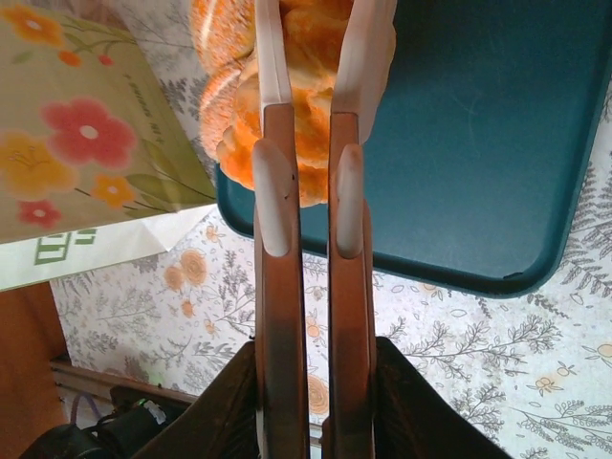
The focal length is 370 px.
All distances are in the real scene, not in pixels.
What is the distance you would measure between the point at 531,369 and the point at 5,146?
1.211 feet

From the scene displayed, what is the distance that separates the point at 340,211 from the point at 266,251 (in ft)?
0.059

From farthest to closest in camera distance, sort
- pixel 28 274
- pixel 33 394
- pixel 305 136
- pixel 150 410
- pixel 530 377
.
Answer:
1. pixel 33 394
2. pixel 150 410
3. pixel 28 274
4. pixel 530 377
5. pixel 305 136

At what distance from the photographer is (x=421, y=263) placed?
259 millimetres

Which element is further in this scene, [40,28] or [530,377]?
[40,28]

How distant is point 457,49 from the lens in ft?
0.718

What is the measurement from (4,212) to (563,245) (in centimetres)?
32.5

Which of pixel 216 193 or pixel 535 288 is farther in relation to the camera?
pixel 216 193

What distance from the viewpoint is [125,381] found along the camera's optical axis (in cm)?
53.5

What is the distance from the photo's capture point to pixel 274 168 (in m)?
0.077

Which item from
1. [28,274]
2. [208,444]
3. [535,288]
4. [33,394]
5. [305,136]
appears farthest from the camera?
[33,394]

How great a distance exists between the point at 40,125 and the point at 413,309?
0.976 ft

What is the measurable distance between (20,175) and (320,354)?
0.858 ft

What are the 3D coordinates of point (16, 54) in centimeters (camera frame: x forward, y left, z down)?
(27.0, 21.3, -13.0)

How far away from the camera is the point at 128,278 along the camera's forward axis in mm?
479

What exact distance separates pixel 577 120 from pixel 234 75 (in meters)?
0.210

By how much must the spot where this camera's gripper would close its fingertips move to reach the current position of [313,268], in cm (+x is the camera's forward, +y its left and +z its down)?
(22.0, -0.3, -0.2)

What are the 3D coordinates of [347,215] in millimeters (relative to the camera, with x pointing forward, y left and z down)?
(79, -8, -4)

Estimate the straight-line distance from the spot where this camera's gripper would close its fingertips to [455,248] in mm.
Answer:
178

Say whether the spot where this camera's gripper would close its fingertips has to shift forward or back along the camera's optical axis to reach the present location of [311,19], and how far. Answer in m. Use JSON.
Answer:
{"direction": "forward", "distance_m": 0.034}

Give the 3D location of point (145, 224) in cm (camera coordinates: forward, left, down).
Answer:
(35.1, 15.3, -0.8)

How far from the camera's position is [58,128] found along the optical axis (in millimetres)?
269

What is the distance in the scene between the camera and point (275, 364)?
74 millimetres

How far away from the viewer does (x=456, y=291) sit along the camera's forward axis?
0.254 meters

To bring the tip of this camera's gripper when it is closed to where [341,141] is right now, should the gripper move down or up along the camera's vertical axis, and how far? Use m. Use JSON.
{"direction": "up", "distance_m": 0.054}

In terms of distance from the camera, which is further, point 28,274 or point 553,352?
point 28,274

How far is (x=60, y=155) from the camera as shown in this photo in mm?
262
